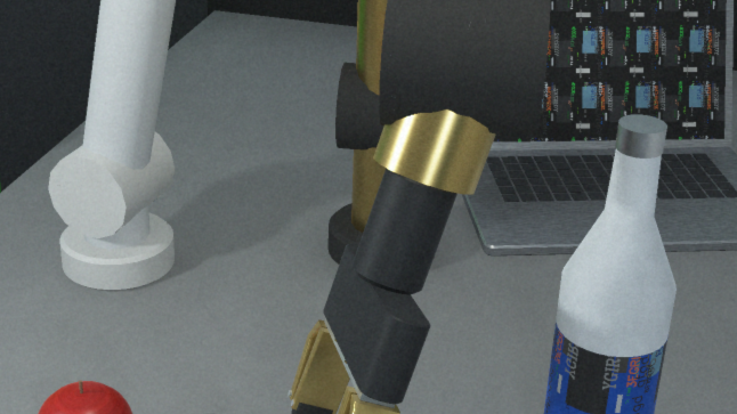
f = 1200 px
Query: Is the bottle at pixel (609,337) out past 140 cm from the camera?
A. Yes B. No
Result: B
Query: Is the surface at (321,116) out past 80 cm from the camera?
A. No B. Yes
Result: B
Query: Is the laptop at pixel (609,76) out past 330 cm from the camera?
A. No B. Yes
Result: A
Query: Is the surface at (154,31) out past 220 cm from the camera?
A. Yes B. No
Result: B
